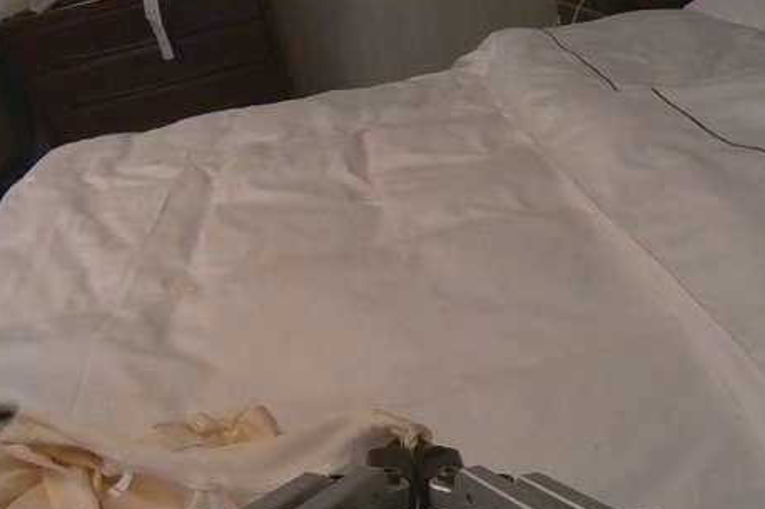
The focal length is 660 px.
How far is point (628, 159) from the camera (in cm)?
81.9
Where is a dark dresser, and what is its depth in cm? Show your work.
Pixel: (96, 77)
Endpoints: (25, 87), (272, 27)
Span in the image = sqrt((272 - 25)**2 + (87 - 27)**2) = 254 px
True span ~ 113.5 cm
Distance = focal length * true span / span in the image = 660 * 113.5 / 254 = 294.9 cm
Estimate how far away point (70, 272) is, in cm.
99.0
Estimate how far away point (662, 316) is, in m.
0.598
